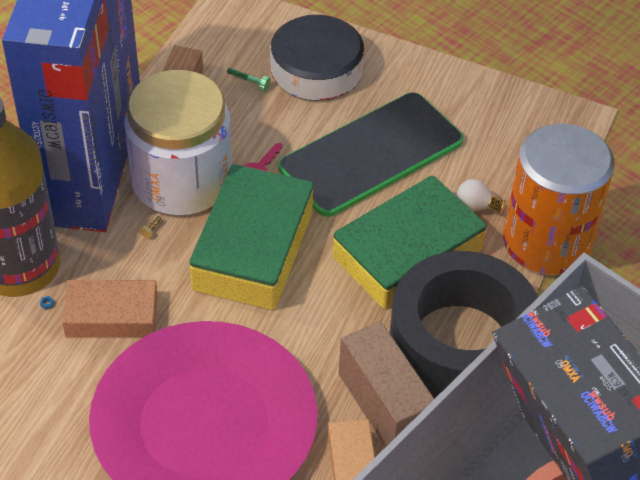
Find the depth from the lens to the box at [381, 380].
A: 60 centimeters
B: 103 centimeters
B
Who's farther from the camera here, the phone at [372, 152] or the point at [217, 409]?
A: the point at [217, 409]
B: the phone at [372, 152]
B
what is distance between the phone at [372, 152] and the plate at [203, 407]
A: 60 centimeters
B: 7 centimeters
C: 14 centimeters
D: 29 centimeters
D
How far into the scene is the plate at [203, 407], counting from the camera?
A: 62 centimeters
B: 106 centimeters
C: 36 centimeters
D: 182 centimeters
B
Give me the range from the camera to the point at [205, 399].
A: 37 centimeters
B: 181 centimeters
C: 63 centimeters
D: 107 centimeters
D
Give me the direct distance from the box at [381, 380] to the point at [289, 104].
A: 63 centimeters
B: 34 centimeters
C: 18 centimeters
B
